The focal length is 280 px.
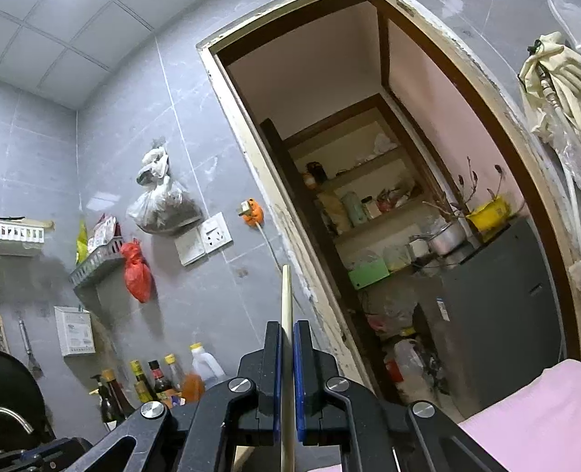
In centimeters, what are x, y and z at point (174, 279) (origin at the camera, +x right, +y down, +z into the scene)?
(-33.7, 12.1, 75.8)

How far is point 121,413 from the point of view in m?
0.538

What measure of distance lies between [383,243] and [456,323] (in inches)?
42.63

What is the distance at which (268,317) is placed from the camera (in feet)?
2.207

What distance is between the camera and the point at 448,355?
108.1 centimetres

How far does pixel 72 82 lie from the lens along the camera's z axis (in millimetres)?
916

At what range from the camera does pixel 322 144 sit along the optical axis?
6.891ft

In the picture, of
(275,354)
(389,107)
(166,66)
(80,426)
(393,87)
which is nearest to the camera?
(275,354)

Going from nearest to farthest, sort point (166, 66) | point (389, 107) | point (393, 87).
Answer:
1. point (166, 66)
2. point (393, 87)
3. point (389, 107)

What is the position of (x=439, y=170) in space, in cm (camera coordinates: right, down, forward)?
(98.8, -45.0, 164.5)

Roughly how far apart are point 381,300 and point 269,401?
1856 millimetres

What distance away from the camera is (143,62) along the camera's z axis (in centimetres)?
94.4

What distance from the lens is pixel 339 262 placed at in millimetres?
1586

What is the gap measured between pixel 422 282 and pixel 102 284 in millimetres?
1316

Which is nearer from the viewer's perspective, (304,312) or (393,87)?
(304,312)

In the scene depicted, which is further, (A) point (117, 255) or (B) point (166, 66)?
(B) point (166, 66)

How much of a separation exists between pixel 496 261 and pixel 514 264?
94 mm

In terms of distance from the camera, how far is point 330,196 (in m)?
1.995

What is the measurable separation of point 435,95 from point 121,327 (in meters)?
1.729

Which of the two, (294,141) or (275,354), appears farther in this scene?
(294,141)

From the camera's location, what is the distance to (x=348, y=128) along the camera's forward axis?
2031 mm

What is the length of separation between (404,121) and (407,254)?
3.087ft

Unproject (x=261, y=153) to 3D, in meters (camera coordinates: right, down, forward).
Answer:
(-0.077, -0.225, 0.741)
